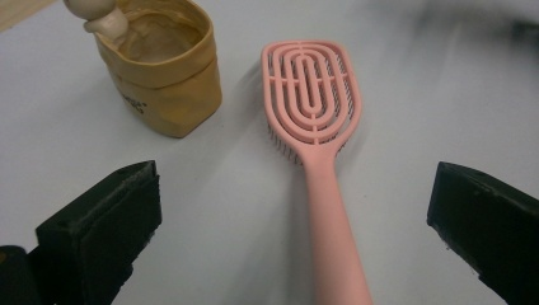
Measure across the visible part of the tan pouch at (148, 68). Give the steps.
Real size ≈ 6.8 cm
Edges: (110, 73), (216, 61)
Apparent size = √((216 - 110)² + (73 - 61)²) = 107 px
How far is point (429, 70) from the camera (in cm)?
28.5
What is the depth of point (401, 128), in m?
0.244
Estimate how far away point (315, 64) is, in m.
0.235
